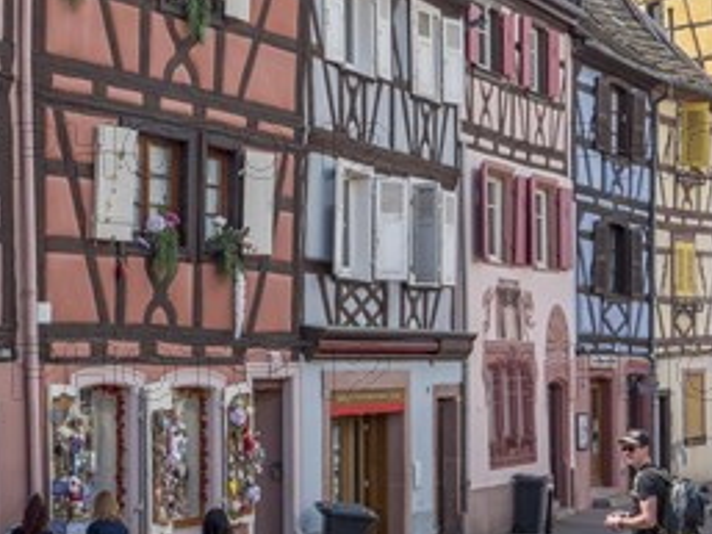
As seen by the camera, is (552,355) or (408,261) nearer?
(408,261)

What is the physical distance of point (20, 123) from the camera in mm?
17757

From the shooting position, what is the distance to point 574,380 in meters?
33.8

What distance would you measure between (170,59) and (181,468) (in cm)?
397

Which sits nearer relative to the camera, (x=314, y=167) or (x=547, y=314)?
(x=314, y=167)

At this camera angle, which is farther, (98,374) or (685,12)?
(685,12)

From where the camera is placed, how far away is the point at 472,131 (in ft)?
95.2

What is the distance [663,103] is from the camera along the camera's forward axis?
3893cm

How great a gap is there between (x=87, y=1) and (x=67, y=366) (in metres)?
3.32

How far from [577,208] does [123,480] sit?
16.2 m

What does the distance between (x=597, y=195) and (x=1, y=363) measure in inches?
757

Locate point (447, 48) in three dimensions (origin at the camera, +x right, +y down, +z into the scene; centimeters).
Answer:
(120, -288, 2756)

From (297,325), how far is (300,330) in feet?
0.22

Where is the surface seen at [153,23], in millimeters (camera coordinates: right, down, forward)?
(-1931, -2328, 19901)

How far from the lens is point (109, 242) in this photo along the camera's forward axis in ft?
62.4

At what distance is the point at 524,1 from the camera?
31087mm

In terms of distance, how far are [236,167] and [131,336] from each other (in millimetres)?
2867

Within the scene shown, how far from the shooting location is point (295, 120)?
74.9 feet

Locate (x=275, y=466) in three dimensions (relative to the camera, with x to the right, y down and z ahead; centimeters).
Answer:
(-89, 221, 2308)

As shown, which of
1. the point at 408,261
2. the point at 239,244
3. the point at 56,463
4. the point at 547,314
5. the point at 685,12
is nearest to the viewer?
the point at 56,463

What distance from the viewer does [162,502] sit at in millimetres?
19544

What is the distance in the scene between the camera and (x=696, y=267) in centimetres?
4064

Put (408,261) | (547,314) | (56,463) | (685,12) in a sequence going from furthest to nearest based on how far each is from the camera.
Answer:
1. (685,12)
2. (547,314)
3. (408,261)
4. (56,463)
